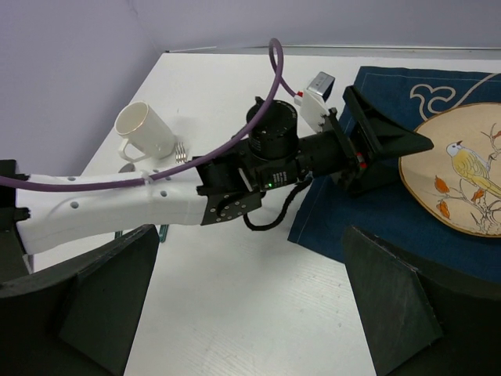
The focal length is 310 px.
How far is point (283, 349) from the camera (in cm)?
41.2
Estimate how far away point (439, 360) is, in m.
0.072
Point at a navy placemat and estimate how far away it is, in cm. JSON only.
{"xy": [401, 92], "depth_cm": 52.3}
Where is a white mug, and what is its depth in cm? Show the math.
Pixel: (142, 128)
Opposite edges: (139, 102), (148, 157)
Apparent span = sqrt((148 - 139)**2 + (157 - 102)**2) = 56 px
Physical span ~ 11.3 cm
Distance from the camera = focal length * physical span / apparent span = 310 * 11.3 / 56 = 62.6 cm
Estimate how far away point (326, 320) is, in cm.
40.8
